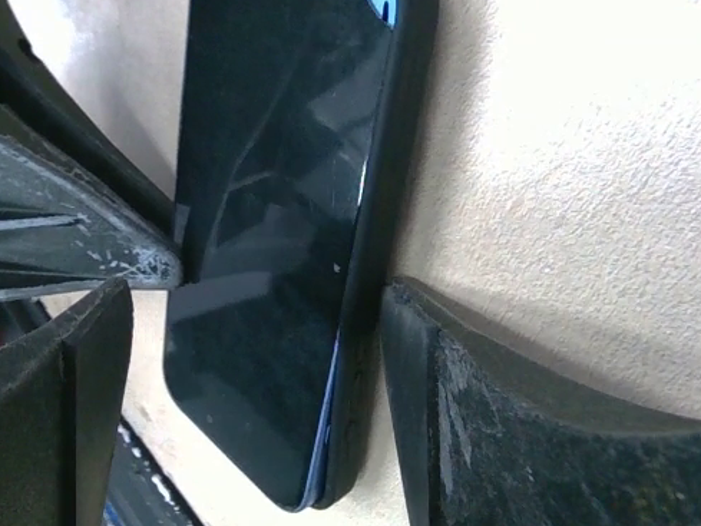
How deep is the black phone case at (403, 86) relative to the fingertips, in the gripper's pointing direction? Answer in centimetres. Reply in plain English.
It's 1.8 centimetres.
Side offset from my fingertips to the black phone case at (403, 86)? Answer in centimetres. Reply in plain English.
3.0 centimetres to the right or so.
